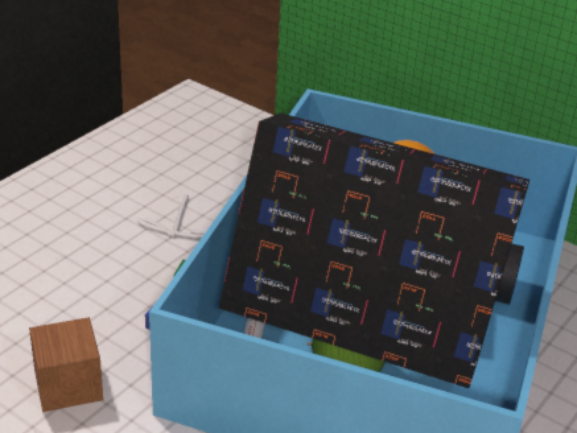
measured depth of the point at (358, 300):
836 millimeters
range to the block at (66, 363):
872 millimeters
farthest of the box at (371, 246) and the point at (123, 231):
The point at (123, 231)
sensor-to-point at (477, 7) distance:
1325 millimeters
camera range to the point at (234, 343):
817 millimeters
